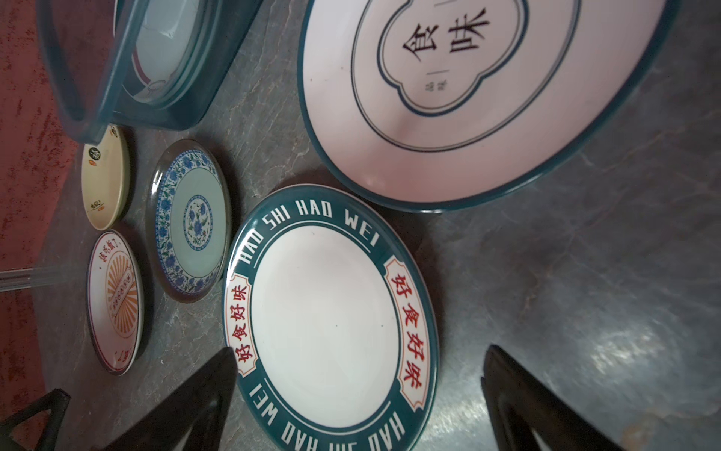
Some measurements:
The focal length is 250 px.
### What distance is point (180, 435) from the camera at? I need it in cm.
7.1 cm

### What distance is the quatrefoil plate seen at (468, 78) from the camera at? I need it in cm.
13.3 cm

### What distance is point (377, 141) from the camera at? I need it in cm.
15.8 cm

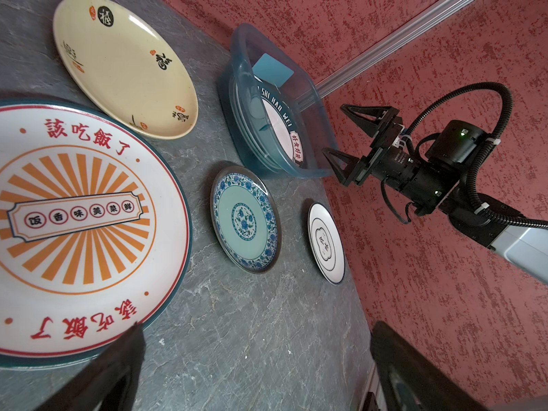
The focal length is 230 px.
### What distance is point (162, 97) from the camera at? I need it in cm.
28.3 cm

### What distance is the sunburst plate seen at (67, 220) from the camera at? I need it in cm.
16.6 cm

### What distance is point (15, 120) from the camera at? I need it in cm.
15.1 cm

